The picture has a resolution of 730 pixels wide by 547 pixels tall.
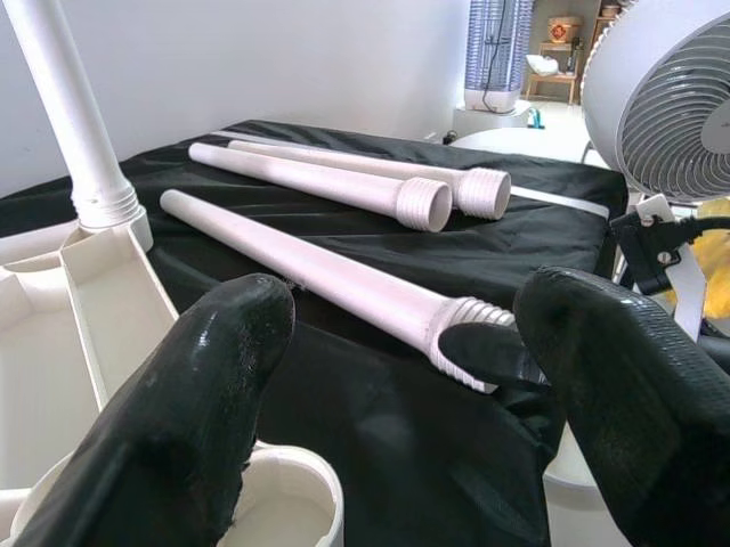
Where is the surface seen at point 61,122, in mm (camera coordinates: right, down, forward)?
(-215, -108, 319)

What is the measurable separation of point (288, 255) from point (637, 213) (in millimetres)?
224

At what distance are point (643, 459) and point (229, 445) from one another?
0.058 meters

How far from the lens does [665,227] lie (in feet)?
0.785

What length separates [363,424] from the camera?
23.5 centimetres

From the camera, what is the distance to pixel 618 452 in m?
0.067

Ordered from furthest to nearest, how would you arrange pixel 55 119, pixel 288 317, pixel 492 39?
pixel 492 39, pixel 55 119, pixel 288 317

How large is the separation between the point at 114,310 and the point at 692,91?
1.827ft

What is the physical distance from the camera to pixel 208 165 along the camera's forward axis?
0.568 m

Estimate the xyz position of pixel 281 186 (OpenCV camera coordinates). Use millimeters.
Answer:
(-95, -98, 507)

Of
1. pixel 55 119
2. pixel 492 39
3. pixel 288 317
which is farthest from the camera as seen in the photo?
pixel 492 39

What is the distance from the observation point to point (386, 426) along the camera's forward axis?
23.3 centimetres

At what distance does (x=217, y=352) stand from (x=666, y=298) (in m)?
0.262

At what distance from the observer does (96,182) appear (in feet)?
1.114

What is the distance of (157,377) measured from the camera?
0.197ft

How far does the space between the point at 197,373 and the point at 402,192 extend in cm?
37.3

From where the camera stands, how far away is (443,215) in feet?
1.405

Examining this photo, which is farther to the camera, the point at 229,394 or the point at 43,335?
the point at 43,335

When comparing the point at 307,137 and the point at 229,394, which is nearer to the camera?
the point at 229,394

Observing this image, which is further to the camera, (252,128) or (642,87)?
(252,128)

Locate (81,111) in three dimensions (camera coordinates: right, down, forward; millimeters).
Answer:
(-205, -118, 326)

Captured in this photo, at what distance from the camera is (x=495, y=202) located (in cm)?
43.6

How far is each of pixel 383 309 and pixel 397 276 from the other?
64 mm
